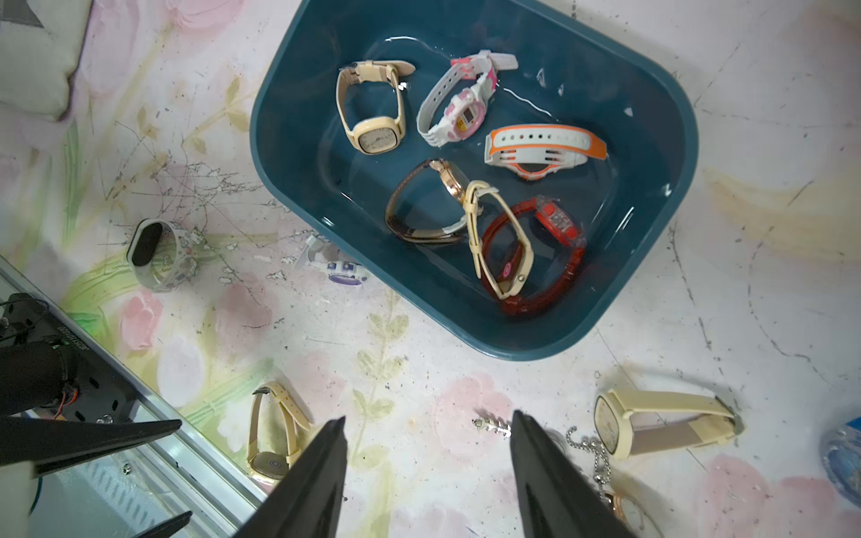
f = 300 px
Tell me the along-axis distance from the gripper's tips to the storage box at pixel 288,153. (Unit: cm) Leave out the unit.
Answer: 17.3
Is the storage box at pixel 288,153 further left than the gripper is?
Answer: yes
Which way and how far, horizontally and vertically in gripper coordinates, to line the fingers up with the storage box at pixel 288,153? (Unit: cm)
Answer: left: 10.5, then up: 5.6
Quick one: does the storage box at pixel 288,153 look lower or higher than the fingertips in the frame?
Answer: higher
